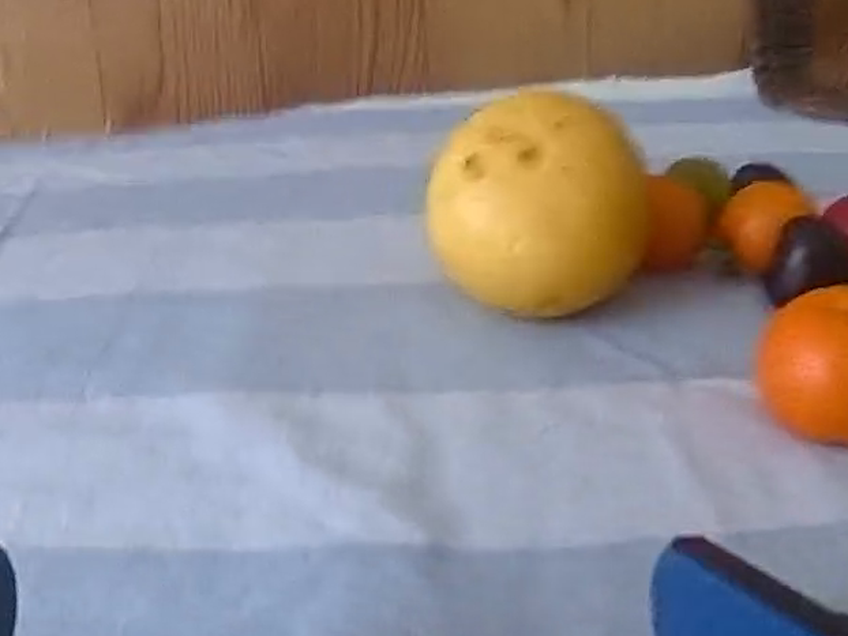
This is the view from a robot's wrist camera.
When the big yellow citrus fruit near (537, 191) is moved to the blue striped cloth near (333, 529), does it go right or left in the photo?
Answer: left
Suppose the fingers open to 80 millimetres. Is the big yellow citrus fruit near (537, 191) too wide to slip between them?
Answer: no
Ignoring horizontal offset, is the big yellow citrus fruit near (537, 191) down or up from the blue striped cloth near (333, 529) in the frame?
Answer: up
